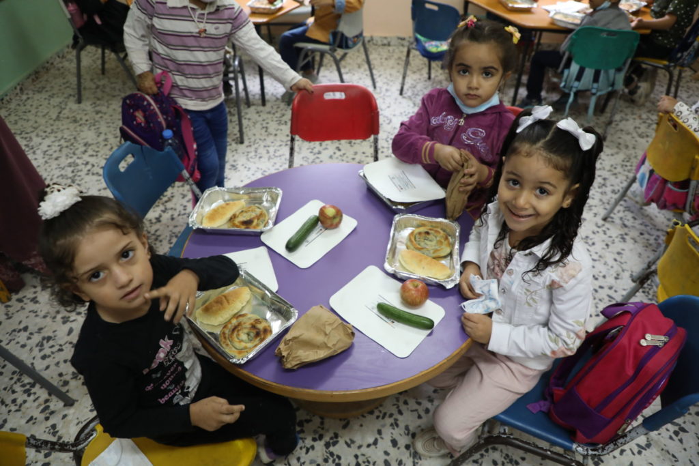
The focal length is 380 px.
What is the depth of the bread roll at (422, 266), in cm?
117.9
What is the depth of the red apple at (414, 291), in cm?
106.8
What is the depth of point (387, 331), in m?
1.076
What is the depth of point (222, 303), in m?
1.077
